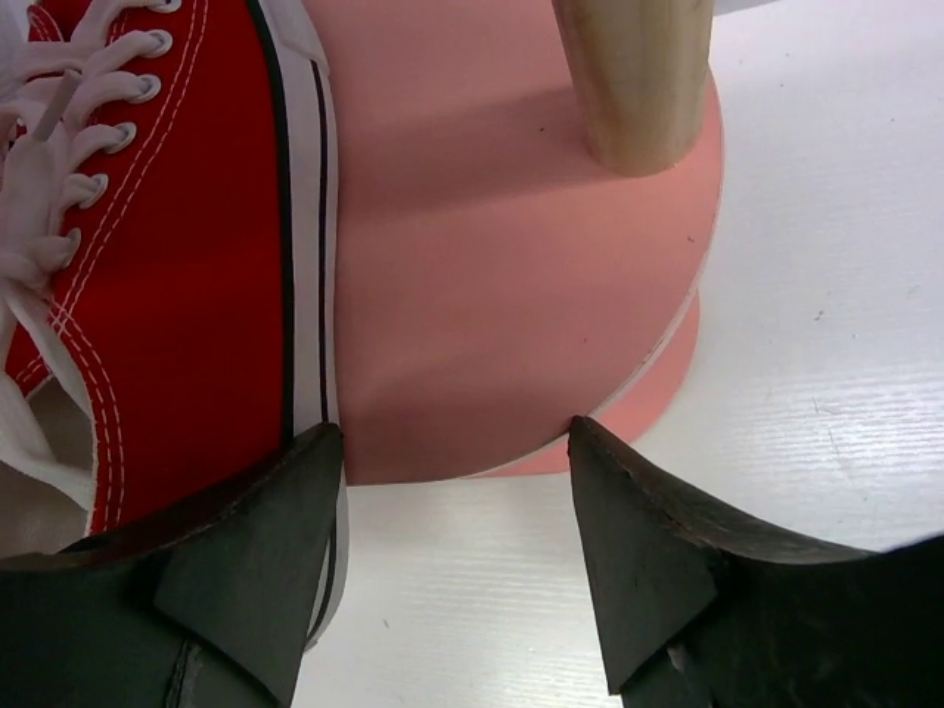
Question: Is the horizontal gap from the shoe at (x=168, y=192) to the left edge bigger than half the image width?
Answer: No

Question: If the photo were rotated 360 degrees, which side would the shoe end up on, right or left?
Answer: Left

